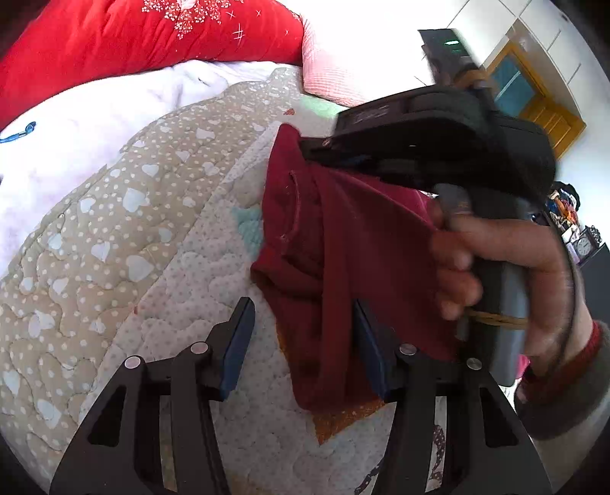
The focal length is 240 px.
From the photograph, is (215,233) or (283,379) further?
(215,233)

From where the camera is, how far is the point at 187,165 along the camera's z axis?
0.496 feet

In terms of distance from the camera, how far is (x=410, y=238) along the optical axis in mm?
150

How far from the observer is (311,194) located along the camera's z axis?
0.145 metres

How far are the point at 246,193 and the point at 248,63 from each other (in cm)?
43.5

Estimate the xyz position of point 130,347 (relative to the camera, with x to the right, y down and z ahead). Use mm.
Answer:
(-75, 43, 77)

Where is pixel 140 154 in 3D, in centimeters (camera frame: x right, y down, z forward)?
(-11.8, -7.0, 13.2)

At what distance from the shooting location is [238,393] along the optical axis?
0.090 meters

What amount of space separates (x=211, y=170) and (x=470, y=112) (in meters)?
0.167

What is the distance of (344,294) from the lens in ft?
0.373

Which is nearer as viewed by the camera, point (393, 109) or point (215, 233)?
point (393, 109)

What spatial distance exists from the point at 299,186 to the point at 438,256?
93mm

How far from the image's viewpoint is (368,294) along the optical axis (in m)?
0.127

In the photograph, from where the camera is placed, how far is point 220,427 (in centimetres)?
7.6

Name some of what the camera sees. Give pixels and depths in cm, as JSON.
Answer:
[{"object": "quilt", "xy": [126, 243], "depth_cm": 10.2}]

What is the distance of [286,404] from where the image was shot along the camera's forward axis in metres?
0.095

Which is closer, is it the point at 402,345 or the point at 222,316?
the point at 402,345

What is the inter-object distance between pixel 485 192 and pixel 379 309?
8.6 cm
